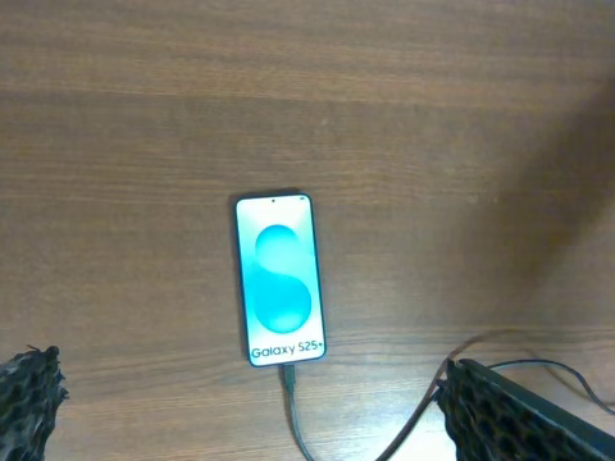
Camera view: the smartphone at (273, 218) left or right of the gripper?
right
If the end effector travels 70 centimetres straight along where it's pointed, does it stop short of the smartphone at (273, 218)? Reply YES or NO.
NO
